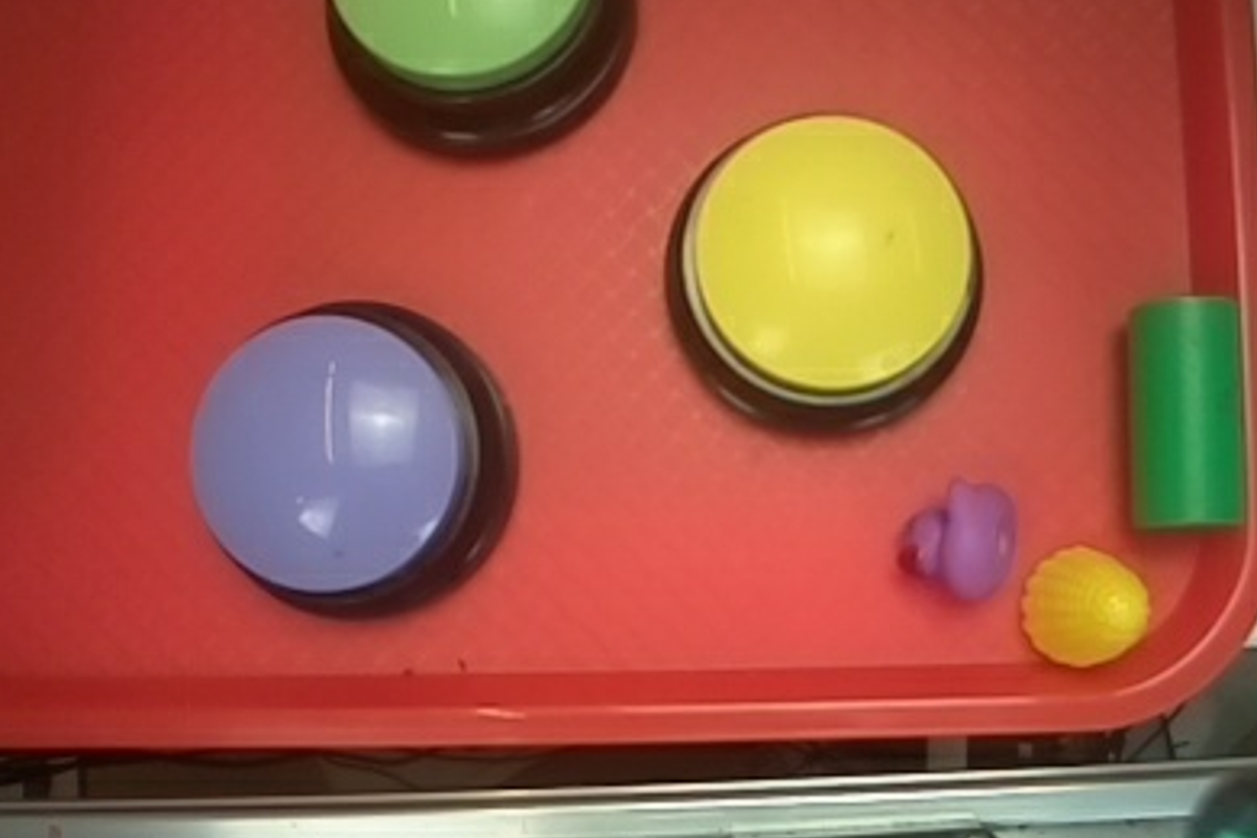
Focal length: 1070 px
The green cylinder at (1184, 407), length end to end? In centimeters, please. A ruler laid along the green cylinder at (1184, 407) would read about 6.2 cm.
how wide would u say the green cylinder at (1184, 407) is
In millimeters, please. A gripper closing on the green cylinder at (1184, 407) needs an opening of about 28 mm.
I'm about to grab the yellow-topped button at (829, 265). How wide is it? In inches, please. The real width of the yellow-topped button at (829, 265) is roughly 2.9 in.
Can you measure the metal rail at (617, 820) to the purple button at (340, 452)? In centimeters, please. From the metal rail at (617, 820) to the purple button at (340, 452) it is 12.1 cm.
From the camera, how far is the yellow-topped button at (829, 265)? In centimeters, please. Measured from the camera, the yellow-topped button at (829, 265) is 27.1 cm away.
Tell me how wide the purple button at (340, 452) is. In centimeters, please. Measured across, the purple button at (340, 452) comes to 7.3 cm.
